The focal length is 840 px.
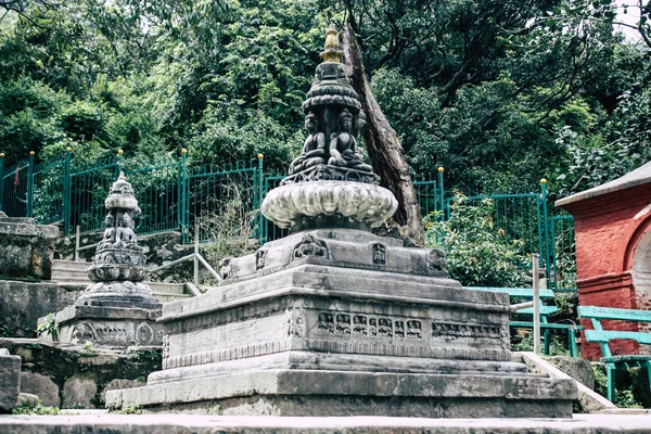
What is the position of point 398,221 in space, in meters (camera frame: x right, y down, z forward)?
(1.18, 0.08, 13.62)

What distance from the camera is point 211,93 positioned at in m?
21.4

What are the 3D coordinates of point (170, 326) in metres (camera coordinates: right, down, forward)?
(-1.31, 0.92, 7.16)

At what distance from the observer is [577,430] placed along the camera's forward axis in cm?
411

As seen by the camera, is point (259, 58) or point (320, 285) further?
point (259, 58)

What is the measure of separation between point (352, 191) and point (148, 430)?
3557 mm

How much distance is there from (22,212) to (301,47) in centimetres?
826

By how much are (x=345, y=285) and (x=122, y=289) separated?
4.85m

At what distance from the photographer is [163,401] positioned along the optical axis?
255 inches

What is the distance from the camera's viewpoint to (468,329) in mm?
6445

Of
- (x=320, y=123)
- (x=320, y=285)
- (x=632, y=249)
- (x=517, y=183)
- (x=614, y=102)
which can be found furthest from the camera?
(x=614, y=102)

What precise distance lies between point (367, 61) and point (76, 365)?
55.0 ft

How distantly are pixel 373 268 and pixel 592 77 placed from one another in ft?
55.4

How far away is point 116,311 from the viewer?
953 cm

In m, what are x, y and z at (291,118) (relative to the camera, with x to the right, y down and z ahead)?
(-0.85, -2.45, 21.03)

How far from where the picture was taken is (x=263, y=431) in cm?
339

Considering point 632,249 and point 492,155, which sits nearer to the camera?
point 632,249

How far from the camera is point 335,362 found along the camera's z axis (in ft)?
18.4

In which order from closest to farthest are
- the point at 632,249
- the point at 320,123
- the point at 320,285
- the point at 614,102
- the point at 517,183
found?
1. the point at 320,285
2. the point at 320,123
3. the point at 632,249
4. the point at 517,183
5. the point at 614,102

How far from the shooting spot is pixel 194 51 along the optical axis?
2138cm

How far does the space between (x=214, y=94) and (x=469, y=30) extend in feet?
23.3

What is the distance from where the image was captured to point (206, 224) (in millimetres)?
16062
